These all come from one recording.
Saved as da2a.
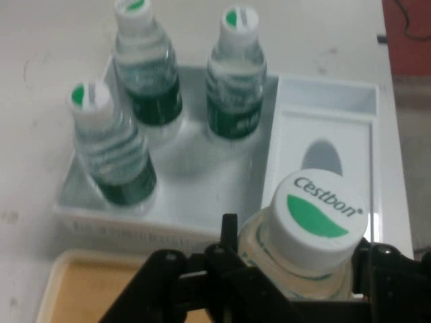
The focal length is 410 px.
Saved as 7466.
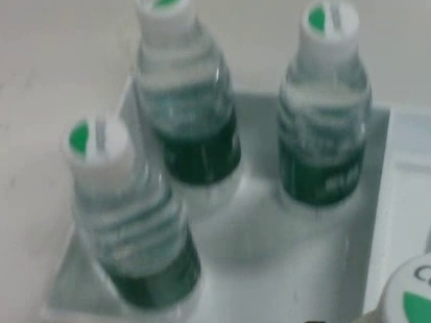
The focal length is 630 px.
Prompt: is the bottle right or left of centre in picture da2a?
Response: left

